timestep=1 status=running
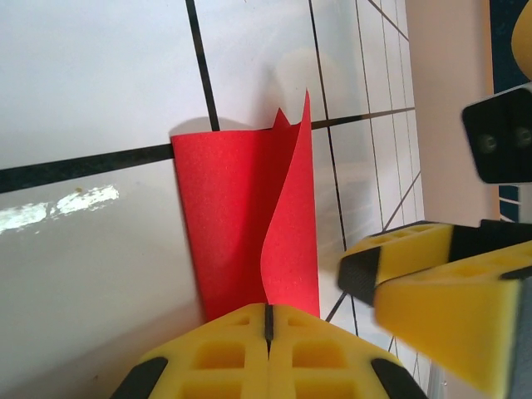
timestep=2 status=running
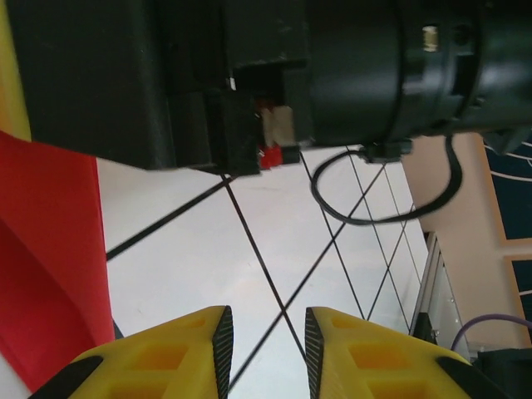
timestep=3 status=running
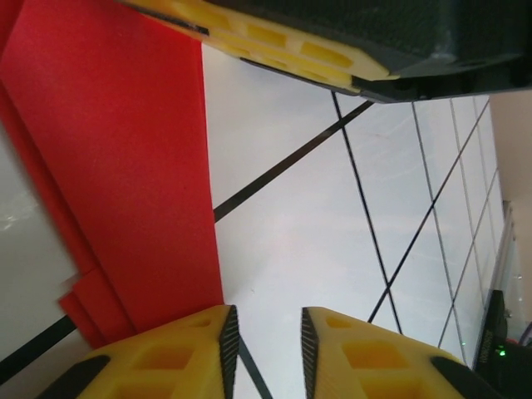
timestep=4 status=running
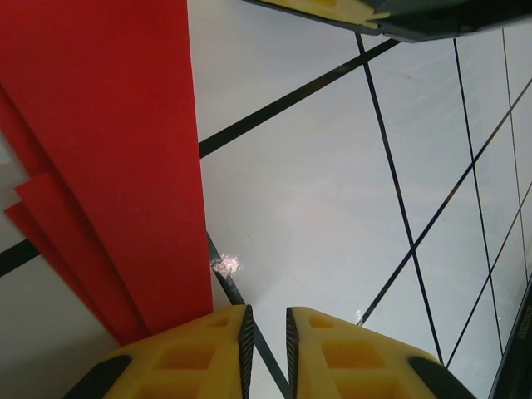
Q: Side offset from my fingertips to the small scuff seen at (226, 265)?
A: 1.3 cm left.
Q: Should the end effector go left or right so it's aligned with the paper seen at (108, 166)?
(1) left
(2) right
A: 1
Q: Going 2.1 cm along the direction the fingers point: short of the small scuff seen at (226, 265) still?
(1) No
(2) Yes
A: 1
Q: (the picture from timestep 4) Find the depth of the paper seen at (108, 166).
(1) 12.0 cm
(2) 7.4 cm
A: 2
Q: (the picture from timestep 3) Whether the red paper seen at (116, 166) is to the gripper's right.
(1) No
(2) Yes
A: 1
